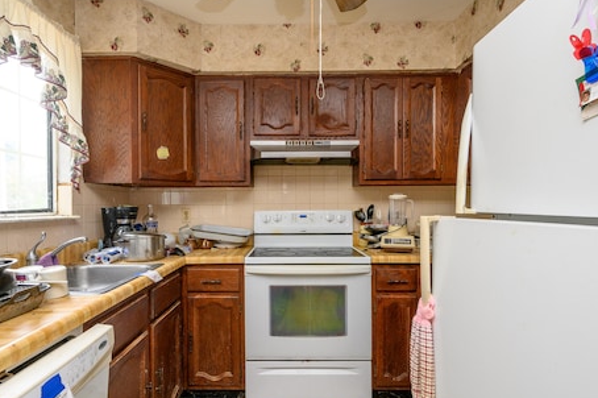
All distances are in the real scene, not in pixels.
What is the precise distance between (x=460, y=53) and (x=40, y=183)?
2.64 meters

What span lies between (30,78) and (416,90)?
2289 millimetres

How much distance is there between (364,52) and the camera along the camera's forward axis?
2.38m

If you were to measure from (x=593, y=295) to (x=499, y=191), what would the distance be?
0.34 metres

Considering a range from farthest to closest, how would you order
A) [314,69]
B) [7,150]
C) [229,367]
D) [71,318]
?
[314,69], [229,367], [7,150], [71,318]

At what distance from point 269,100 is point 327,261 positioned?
118 cm

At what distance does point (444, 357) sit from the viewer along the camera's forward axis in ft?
3.37

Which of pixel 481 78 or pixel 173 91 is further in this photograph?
pixel 173 91

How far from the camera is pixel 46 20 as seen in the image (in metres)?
1.65

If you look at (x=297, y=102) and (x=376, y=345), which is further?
(x=297, y=102)

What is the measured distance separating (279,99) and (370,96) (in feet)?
2.05

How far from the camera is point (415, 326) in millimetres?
1158

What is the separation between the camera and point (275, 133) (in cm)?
239

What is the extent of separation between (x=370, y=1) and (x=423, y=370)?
2.04m

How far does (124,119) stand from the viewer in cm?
202

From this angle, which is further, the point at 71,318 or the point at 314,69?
the point at 314,69

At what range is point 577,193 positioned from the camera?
63 cm

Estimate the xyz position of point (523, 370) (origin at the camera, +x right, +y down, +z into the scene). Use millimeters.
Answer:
(444, 342, 691)

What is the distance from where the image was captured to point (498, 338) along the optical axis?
77 cm

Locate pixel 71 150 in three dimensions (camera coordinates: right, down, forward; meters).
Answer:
(-1.24, -0.26, 1.83)

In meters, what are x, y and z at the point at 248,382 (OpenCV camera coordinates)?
(-0.30, 1.07, 1.96)

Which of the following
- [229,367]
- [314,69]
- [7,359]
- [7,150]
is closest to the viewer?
[7,359]

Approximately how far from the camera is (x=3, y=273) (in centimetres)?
92
